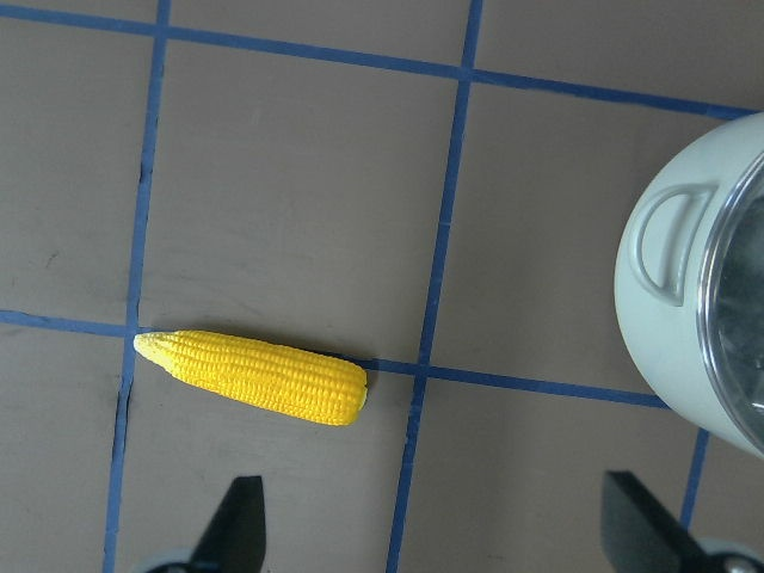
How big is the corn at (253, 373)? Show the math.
Real size ≈ 18.3 cm
Edge pixels: (134, 345), (364, 399)
Size in the image = sqrt((364 - 134)^2 + (399 - 345)^2) = 236 px
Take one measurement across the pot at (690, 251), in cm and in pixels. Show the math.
Real size ≈ 18.9 cm
Edge pixels: (689, 146), (689, 419)
Size in the image = 419 - 146 = 273 px
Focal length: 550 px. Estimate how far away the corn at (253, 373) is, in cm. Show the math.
Depth = focal length * real size / size in the image = 550 * 18.3 / 236 = 42.6 cm
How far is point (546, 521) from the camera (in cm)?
46.7
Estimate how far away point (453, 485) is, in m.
0.464
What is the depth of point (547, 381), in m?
0.455
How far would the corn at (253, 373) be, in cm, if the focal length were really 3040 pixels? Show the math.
Depth = focal length * real size / size in the image = 3040 * 18.3 / 236 = 235.7 cm
